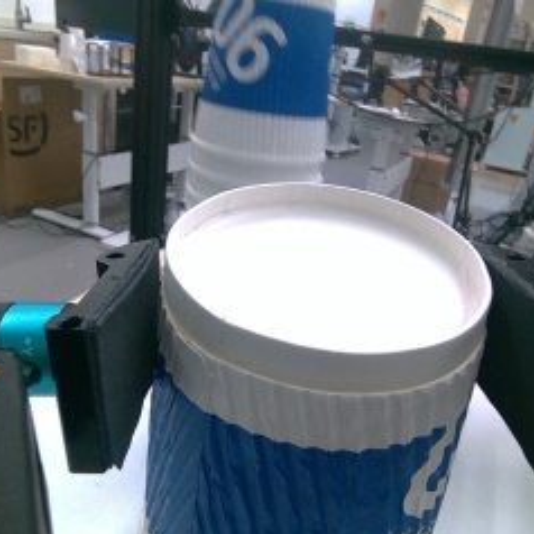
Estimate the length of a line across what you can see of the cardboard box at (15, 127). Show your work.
Physical span ≈ 60.3 cm
Opposite edges: (4, 79), (34, 206)
Span in pixels = sqrt((34 - 4)^2 + (206 - 79)^2) = 130 px
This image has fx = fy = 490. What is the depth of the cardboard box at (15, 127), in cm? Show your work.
Distance = focal length * physical span / span in pixels = 490 * 60.3 / 130 = 227.3 cm
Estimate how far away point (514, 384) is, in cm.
8.7
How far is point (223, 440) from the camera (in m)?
0.080
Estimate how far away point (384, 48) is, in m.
1.064
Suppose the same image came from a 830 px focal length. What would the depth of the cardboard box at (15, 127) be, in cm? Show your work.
Distance = focal length * physical span / span in pixels = 830 * 60.3 / 130 = 385.0 cm
